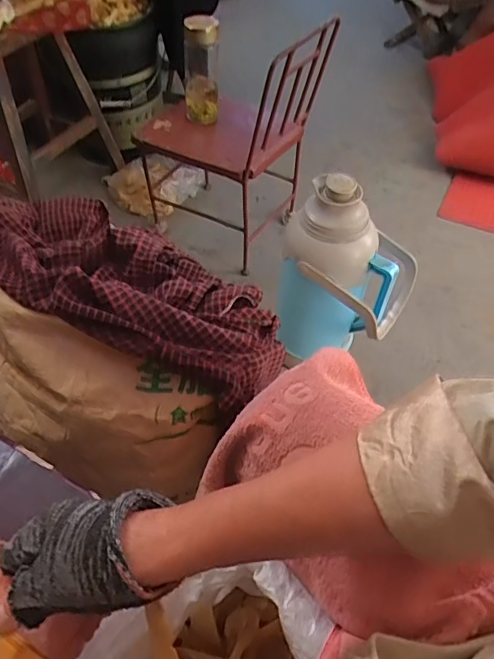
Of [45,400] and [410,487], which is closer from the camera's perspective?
[410,487]

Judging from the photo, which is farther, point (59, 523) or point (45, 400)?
point (45, 400)

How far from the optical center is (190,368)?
57.4 cm

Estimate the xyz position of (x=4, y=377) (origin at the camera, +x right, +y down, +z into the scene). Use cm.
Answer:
(-31.3, 6.2, 67.3)

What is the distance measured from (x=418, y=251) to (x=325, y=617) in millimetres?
1012

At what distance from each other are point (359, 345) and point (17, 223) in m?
0.68

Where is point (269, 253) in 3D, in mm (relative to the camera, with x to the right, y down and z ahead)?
(57, -187, 1290)

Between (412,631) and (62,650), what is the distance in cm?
23.6

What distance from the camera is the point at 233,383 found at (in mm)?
579

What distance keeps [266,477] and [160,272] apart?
44.1cm

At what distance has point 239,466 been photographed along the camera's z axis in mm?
447

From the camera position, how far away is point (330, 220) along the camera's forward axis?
79.2cm

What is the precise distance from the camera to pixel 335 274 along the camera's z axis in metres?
0.88

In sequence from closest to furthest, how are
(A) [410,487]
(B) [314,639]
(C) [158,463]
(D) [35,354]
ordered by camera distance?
(A) [410,487]
(B) [314,639]
(D) [35,354]
(C) [158,463]

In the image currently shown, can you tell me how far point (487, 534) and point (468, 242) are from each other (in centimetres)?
113.3

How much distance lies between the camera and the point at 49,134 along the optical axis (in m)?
1.48

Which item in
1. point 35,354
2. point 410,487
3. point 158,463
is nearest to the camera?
point 410,487

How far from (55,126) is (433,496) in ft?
4.87

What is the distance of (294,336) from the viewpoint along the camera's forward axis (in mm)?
1002

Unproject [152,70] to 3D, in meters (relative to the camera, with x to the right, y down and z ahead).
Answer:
(-0.252, -0.694, 1.399)

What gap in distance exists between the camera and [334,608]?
1.297 feet

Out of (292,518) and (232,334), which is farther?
(232,334)

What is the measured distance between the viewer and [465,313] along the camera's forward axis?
3.753 feet
